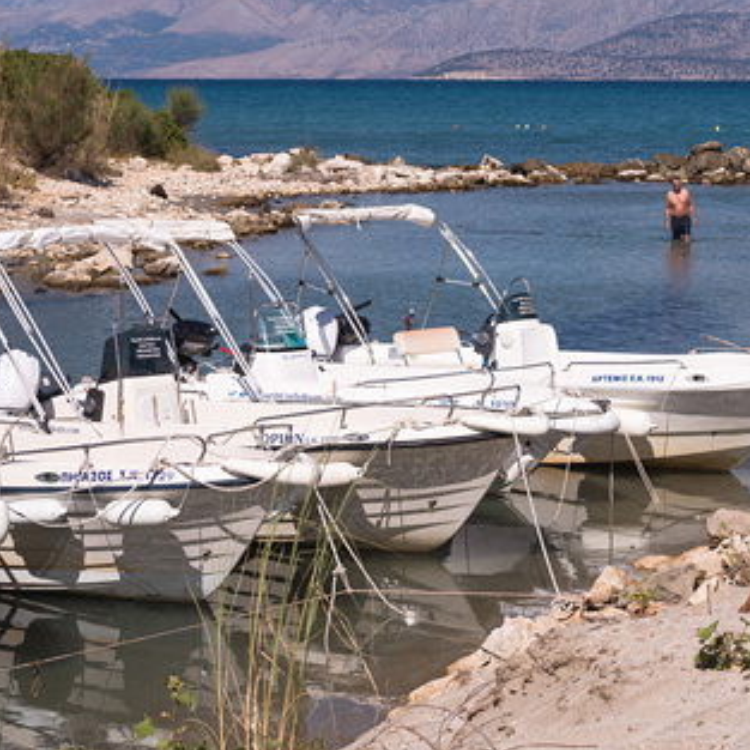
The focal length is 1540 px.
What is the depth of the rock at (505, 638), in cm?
972.7
